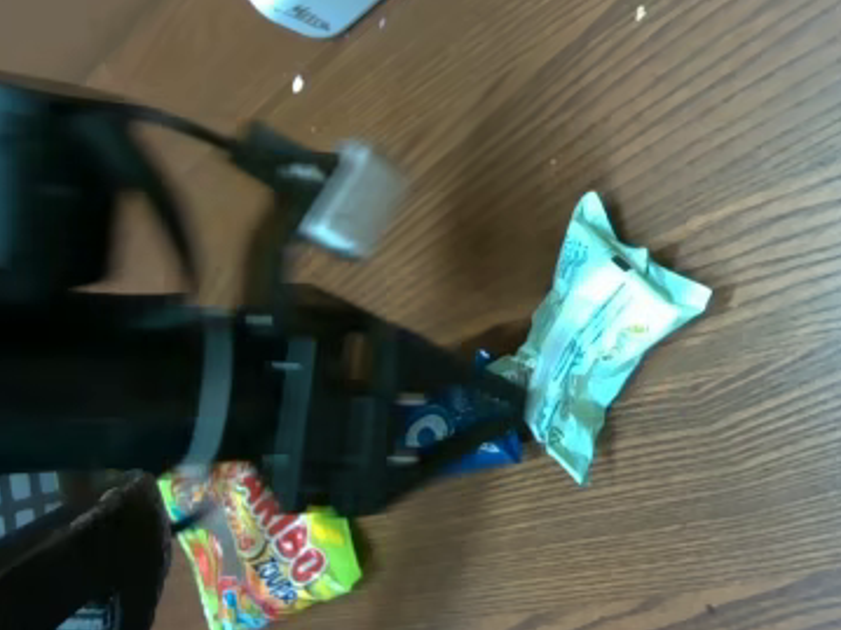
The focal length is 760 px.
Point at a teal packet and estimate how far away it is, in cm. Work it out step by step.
Pixel: (617, 305)
Edges: (527, 422), (646, 248)
Apparent size = √((646 − 527)² + (422 − 248)²) = 211 px
Physical size ≈ 10.0 cm
Depth = focal length × physical size / apparent size = 760 × 10.0 / 211 = 36.0 cm
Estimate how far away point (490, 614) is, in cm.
42.8
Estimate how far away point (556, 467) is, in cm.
40.3
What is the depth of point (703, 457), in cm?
35.4
